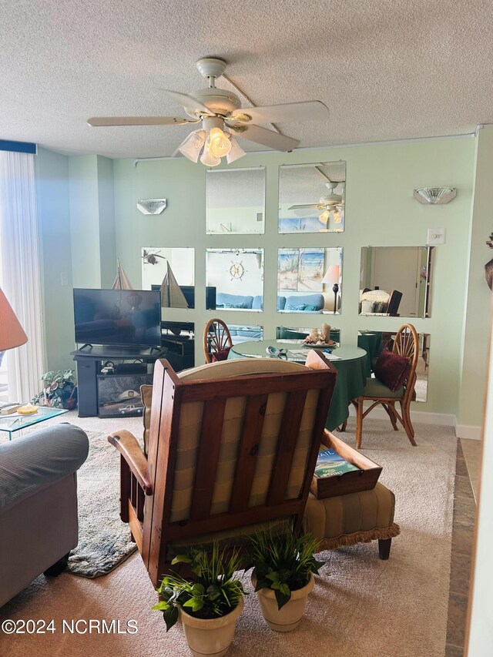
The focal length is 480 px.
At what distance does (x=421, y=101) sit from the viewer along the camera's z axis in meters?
3.21

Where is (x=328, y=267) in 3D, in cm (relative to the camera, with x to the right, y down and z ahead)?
(78, -58, 455)

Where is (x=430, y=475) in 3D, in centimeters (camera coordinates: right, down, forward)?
(125, 100, 323)

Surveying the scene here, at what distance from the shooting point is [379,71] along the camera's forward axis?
274 centimetres

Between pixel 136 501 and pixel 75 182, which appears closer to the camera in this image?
pixel 136 501

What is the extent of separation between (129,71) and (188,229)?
89.2 inches

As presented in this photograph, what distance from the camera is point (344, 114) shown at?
3518 millimetres

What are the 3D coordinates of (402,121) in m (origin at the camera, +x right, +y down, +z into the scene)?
(1.20, -1.59, 3.65)

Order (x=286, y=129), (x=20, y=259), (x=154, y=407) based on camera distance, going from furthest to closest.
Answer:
(x=20, y=259) > (x=286, y=129) > (x=154, y=407)

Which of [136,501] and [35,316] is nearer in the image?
[136,501]

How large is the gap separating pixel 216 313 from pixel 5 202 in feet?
7.41

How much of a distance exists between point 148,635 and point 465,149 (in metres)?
4.16

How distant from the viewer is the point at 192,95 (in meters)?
2.39

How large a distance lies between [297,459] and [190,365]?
3386mm

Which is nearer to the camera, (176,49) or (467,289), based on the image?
(176,49)

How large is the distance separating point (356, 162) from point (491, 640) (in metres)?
4.29

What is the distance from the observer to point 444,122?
3650mm

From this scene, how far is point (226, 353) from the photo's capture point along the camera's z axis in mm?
4355

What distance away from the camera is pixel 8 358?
15.0ft

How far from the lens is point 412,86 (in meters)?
2.95

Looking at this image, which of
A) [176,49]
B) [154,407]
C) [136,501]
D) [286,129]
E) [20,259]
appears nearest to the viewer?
[154,407]

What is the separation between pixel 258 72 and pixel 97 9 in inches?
39.3

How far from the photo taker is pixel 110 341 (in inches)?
183
